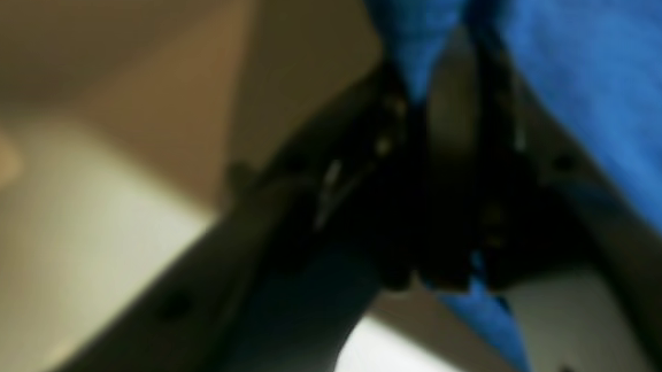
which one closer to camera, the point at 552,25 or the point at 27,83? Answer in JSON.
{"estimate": "point at 27,83"}
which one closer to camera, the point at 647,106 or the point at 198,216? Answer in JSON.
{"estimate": "point at 198,216"}
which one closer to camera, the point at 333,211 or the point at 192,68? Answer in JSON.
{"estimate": "point at 333,211"}
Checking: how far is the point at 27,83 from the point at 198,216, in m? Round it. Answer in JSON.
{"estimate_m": 0.05}
